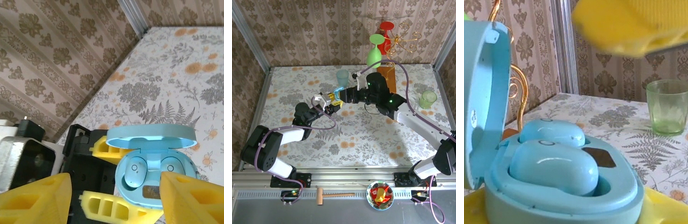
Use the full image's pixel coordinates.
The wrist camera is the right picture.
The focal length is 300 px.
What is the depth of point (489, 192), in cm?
6.4
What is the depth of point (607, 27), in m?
0.092
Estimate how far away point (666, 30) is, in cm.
9.6
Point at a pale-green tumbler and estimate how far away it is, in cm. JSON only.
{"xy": [668, 107], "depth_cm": 54.4}
